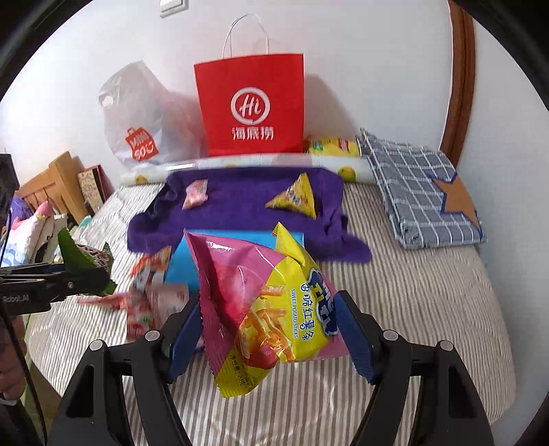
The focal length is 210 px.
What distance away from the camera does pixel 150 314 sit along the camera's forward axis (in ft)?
0.659

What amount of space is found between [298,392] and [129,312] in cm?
21.6

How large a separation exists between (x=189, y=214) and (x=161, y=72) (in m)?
0.462

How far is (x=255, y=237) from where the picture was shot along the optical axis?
24.5 centimetres

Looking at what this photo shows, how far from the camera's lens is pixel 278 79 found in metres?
0.327

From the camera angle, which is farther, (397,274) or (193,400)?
(397,274)

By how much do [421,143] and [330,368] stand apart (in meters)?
0.650

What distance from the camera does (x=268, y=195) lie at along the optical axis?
39.6 centimetres

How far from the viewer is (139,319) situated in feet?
0.644

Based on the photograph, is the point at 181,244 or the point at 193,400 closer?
the point at 193,400

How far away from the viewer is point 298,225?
13.14 inches

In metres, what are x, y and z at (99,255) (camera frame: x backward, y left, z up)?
(-0.143, 0.154, -0.015)

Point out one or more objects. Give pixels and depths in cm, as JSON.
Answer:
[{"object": "yellow triangular packet", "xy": [294, 199], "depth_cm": 33.3}, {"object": "yellow snack bag", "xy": [333, 146], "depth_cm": 47.0}, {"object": "purple cloth", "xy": [240, 209], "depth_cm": 37.3}, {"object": "white plastic bag", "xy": [144, 116], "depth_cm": 35.3}, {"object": "red paper bag", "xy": [250, 106], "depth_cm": 38.0}, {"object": "folded blue checked cloth", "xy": [422, 185], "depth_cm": 35.7}]

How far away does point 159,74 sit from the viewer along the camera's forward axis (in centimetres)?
40.5

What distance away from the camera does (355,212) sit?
14.45 inches

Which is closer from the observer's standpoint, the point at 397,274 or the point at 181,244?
the point at 181,244

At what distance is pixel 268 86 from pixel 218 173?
0.706ft

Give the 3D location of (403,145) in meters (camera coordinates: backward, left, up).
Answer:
(-0.431, -0.342, 0.241)
